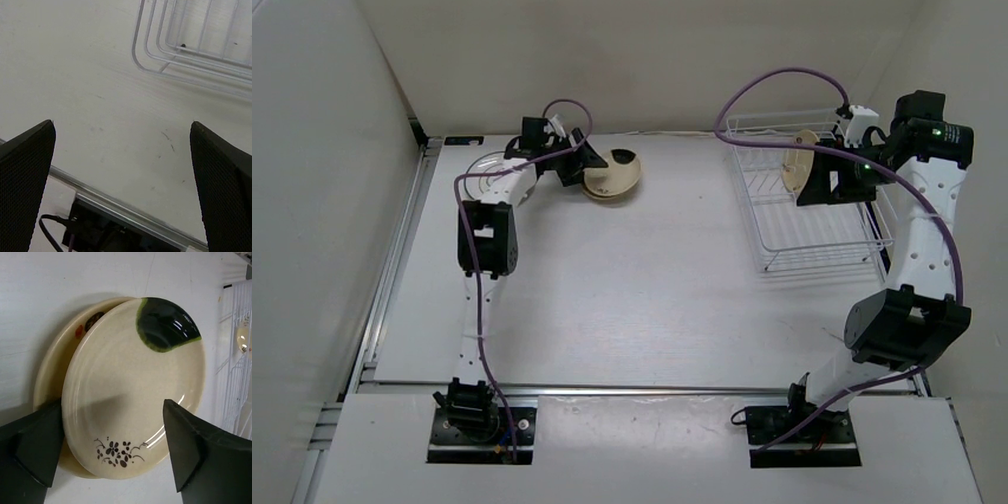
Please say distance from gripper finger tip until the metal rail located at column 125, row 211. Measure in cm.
Distance is 38.5 cm.

